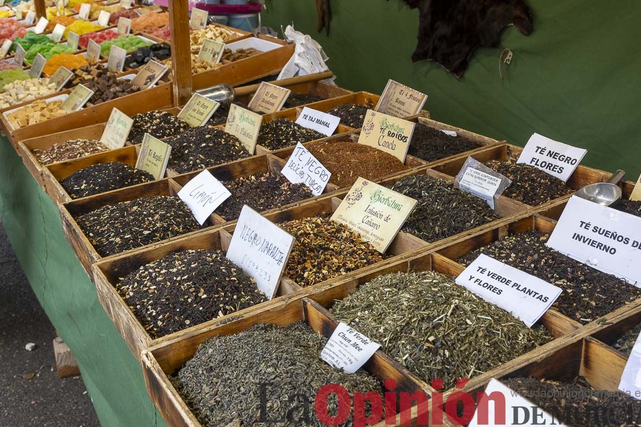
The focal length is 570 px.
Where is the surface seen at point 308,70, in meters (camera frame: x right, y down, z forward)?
(-0.07, -0.82, 3.28)

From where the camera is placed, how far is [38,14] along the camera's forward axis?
4.72 meters

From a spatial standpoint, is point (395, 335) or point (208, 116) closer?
point (395, 335)

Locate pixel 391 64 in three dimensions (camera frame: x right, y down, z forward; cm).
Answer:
(49, -102, 393)

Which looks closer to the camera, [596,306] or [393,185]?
[596,306]

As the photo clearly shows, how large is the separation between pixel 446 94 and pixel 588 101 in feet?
3.23

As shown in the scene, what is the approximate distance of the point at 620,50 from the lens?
8.07ft

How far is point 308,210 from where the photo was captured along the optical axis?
1.79m

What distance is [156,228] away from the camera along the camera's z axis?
5.61 ft

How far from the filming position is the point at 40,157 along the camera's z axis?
239 cm

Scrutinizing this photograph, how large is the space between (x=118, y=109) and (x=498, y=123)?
2.00 m

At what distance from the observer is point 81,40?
161 inches

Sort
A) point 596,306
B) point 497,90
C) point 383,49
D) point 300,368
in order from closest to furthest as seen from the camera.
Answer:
point 300,368 < point 596,306 < point 497,90 < point 383,49

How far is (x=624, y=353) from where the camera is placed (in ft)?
3.49

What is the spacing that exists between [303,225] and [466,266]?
0.49 m

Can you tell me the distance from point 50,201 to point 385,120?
1.32 meters

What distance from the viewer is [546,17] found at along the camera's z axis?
2.72m

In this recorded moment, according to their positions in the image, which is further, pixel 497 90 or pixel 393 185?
pixel 497 90

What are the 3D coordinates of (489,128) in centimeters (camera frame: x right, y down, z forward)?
(96, -48, 325)

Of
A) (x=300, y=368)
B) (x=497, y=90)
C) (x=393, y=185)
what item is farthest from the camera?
(x=497, y=90)

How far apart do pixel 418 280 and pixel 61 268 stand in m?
1.51

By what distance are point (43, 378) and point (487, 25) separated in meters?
2.79

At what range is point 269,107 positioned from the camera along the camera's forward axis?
9.14 ft
